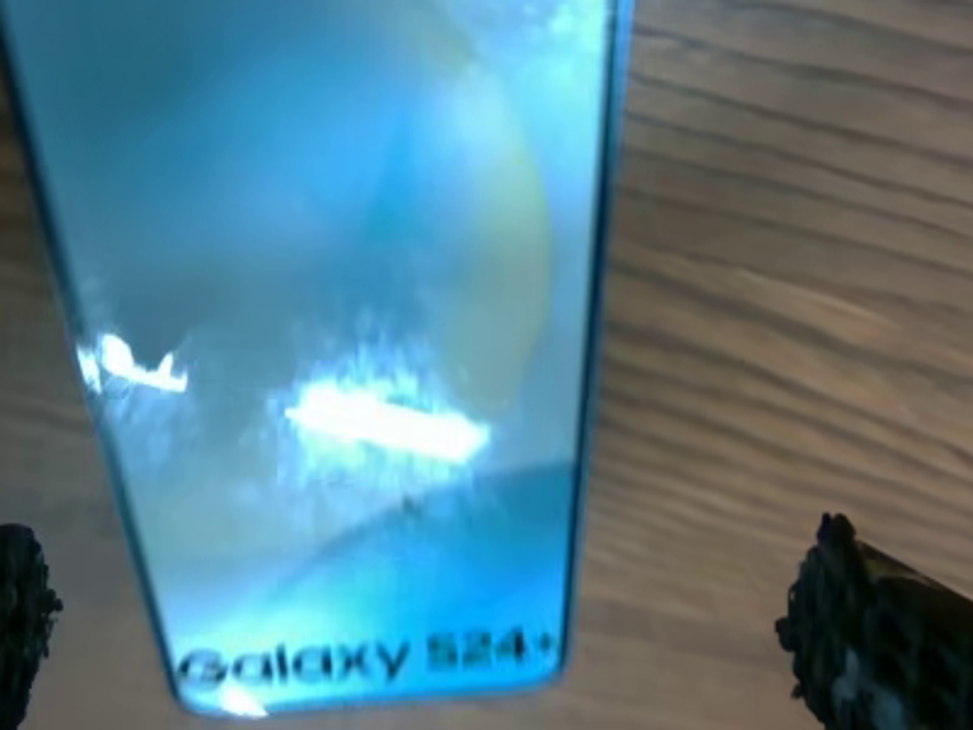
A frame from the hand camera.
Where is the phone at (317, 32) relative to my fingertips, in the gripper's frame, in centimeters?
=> Left 1.3cm / up 5.9cm / forward 2.4cm
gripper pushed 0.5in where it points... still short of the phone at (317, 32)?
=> Yes
